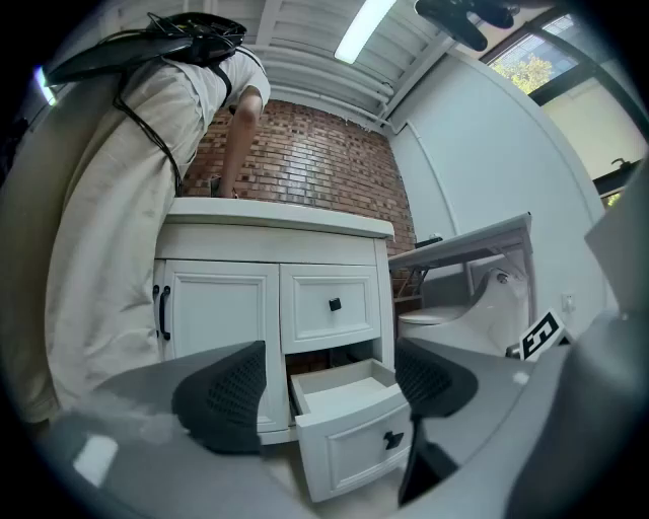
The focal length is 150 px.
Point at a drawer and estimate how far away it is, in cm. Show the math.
Position in the image: (328, 303)
Edges: (330, 266), (330, 347)
Apparent size = 347 - 266 = 81 px
Actual size ≈ 21.6 cm
Distance = focal length * actual size / apparent size = 150 * 21.6 / 81 = 40.0 cm
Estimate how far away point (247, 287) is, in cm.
33.5
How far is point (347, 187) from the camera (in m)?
1.054
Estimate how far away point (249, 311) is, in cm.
32.6
